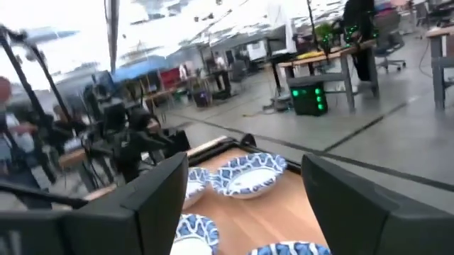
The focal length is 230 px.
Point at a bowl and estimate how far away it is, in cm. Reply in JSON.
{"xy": [245, 178], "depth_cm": 58.4}
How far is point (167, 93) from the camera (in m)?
5.118
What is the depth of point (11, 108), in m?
1.830
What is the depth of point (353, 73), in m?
3.647
